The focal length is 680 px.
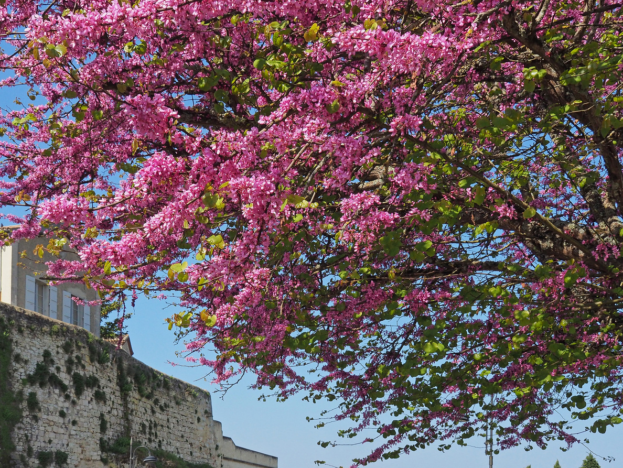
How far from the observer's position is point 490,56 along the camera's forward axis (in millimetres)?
6262

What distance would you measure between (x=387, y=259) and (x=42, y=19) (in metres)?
4.65

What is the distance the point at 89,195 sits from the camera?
559cm

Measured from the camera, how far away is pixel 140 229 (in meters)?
4.98

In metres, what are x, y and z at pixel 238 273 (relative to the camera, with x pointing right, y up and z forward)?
(-0.55, -0.30, 5.08)

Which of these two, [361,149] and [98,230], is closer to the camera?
[361,149]

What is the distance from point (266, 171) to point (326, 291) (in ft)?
9.86

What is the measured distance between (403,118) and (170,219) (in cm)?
190

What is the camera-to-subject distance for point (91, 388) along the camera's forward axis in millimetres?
21519

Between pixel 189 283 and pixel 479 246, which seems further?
pixel 479 246

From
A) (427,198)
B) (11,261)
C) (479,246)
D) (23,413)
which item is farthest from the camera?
(11,261)

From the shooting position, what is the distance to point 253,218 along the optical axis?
4649mm

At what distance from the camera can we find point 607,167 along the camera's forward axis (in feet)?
24.2

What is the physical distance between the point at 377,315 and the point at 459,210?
251 cm

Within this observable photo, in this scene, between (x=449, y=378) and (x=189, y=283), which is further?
(x=449, y=378)

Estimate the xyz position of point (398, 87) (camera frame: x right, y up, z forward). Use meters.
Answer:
(0.66, 1.11, 5.17)

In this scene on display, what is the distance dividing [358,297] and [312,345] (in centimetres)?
105

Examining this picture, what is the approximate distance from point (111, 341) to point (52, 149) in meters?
21.3

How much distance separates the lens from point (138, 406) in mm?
24578

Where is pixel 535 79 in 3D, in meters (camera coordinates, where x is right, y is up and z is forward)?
(1.98, 1.36, 6.08)

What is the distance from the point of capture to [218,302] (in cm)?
784

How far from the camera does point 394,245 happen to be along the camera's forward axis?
5796mm

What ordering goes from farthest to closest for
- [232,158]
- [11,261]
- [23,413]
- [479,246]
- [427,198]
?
1. [11,261]
2. [23,413]
3. [479,246]
4. [427,198]
5. [232,158]
